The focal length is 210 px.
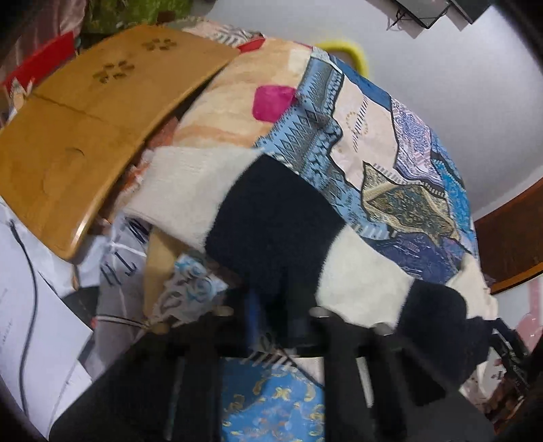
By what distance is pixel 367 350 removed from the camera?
0.209 feet

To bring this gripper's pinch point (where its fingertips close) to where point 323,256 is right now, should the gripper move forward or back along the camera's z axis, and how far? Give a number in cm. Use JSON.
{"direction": "forward", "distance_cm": 2.1}

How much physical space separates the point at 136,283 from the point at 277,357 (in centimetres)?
14.1

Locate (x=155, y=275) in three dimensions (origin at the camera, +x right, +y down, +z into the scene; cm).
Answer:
(-8.9, 4.2, 13.7)

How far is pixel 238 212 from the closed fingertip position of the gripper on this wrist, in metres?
0.046

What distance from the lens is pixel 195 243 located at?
13.0cm

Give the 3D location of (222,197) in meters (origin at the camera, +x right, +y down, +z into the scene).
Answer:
(-0.035, -0.016, 0.143)

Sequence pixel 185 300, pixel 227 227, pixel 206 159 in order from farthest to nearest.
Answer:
1. pixel 206 159
2. pixel 227 227
3. pixel 185 300

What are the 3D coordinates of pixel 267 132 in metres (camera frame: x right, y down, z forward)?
(-0.005, -0.106, 0.238)

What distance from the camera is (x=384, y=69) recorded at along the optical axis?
0.874 m

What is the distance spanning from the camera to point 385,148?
0.369m

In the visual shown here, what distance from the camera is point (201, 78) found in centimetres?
27.6

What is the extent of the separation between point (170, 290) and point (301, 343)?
0.295 feet

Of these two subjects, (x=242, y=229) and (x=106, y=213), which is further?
(x=106, y=213)

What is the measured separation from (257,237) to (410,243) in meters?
0.186

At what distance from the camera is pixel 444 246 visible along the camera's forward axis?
0.257 meters

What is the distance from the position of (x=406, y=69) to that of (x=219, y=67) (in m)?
1.209

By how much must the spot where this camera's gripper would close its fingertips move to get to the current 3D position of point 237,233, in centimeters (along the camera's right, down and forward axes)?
(-2.2, -2.6, 0.2)

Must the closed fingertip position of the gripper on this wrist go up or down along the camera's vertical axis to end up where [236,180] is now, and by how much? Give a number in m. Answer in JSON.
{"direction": "up", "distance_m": 0.063}

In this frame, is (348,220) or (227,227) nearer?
(227,227)

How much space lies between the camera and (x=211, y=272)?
0.121 m

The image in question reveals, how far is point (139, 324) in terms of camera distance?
138 millimetres

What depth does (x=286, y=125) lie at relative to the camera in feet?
0.837

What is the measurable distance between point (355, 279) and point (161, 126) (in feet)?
0.956

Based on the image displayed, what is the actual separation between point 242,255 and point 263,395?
0.107 meters

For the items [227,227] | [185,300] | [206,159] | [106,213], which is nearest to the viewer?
[185,300]
